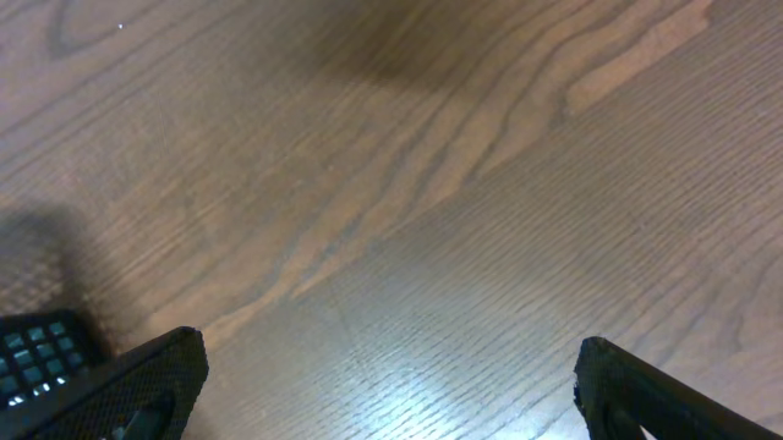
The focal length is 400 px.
The distance from the fingertips to the black container at (29,348) is 11.3 inches.
